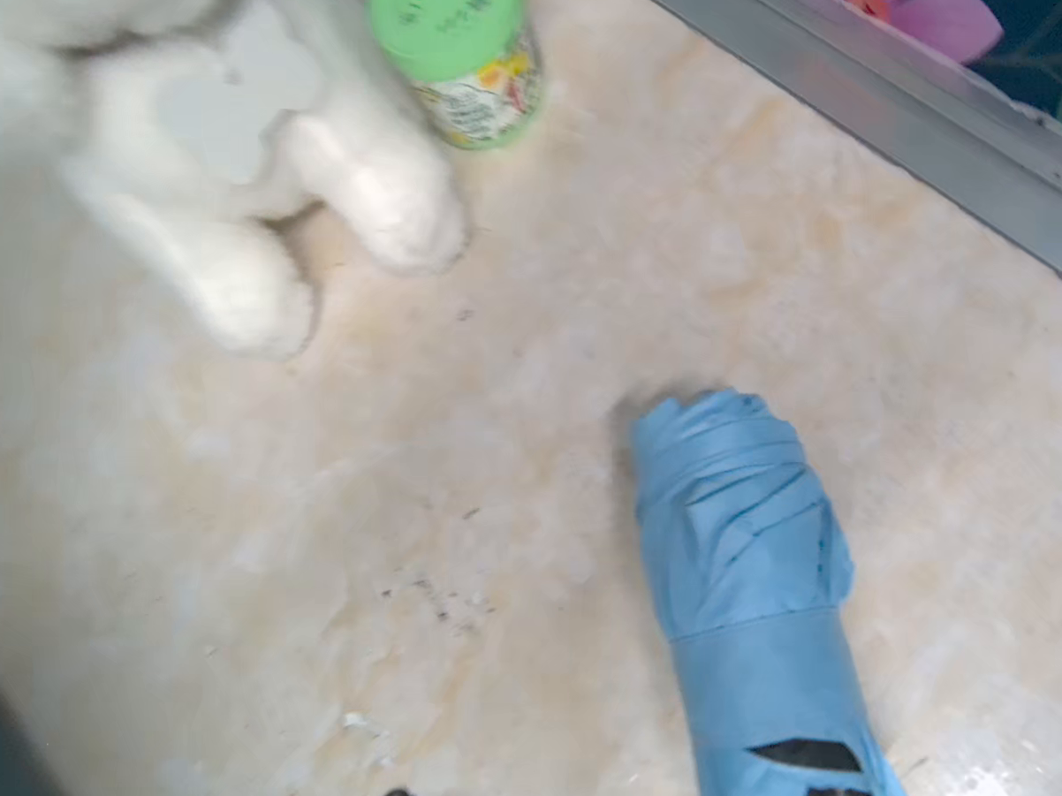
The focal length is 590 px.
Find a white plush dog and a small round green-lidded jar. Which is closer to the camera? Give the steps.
White plush dog: at (160, 105), depth ~ 19.7 cm
Small round green-lidded jar: at (450, 22), depth ~ 24.8 cm
Depths: 19.7 < 24.8
Answer: white plush dog
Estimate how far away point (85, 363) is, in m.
0.305
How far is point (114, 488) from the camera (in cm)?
28.6
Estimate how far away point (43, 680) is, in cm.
27.0
